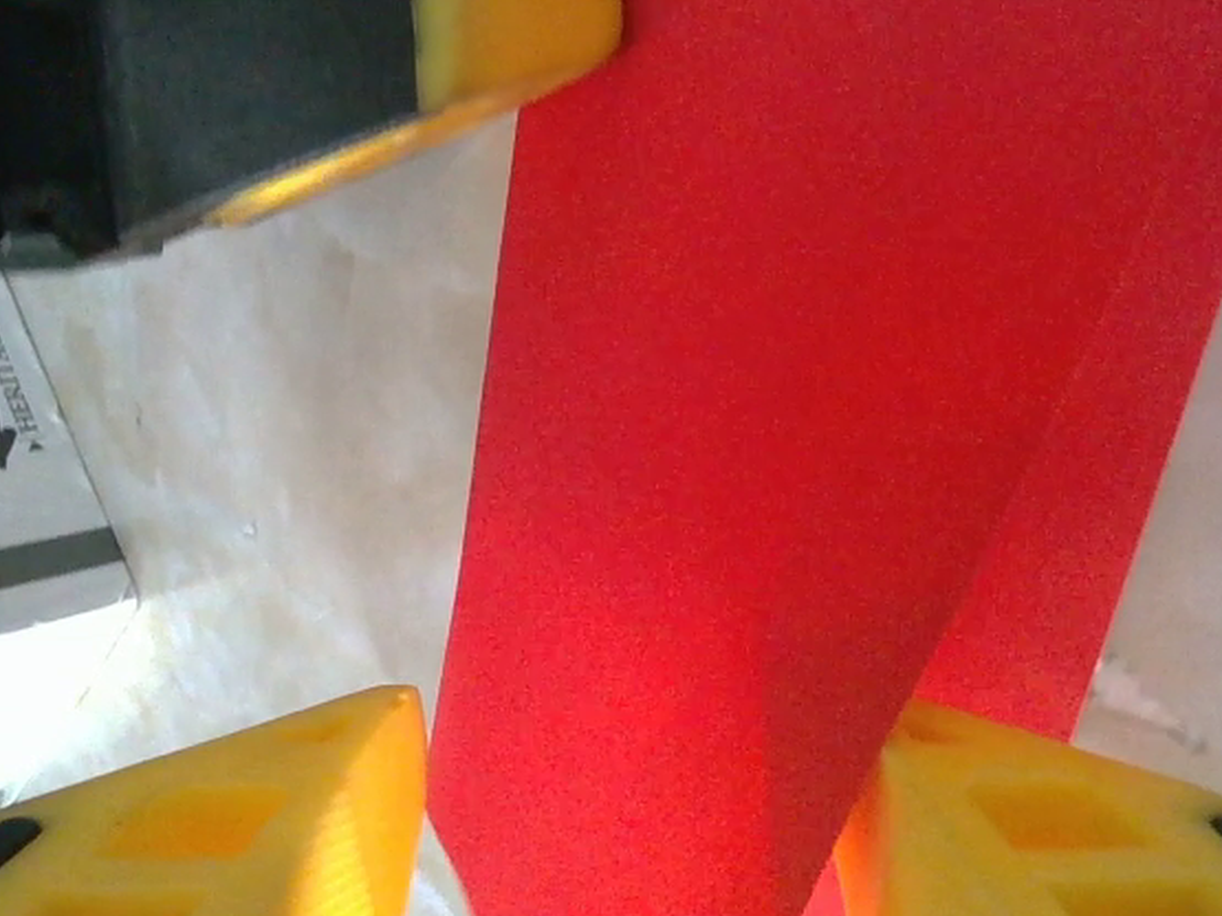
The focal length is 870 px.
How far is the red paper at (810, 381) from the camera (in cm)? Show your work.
Actual span ~ 9.8 cm
Opposite edges: (492, 338), (1177, 431)
Span in the image = sqrt((1177 - 492)**2 + (431 - 338)**2) = 691 px
Depth = focal length * actual span / span in the image = 870 * 9.8 / 691 = 12.3 cm
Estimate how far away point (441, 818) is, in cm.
16.8
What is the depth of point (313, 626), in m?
0.192
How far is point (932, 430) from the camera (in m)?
0.103
